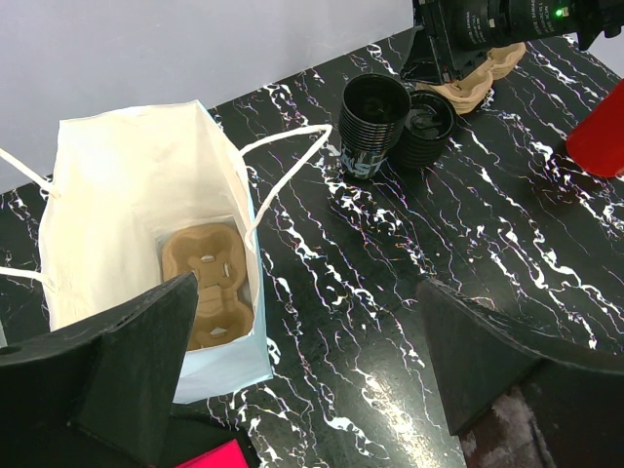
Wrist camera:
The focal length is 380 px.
### Given the white bag @ (148, 173) and the black cup @ (375, 101), return the one farther from the camera.
the black cup

### Determine the physical width of the black cup @ (375, 101). Answer in millimetres.
approx. 84 mm

### Find which of the brown pulp cup carrier @ (209, 251) and the tan pulp cup carrier @ (464, 93) lies farther from the camera.
the tan pulp cup carrier

### how long the black cup @ (375, 101) is (millimetres)?
approx. 155 mm

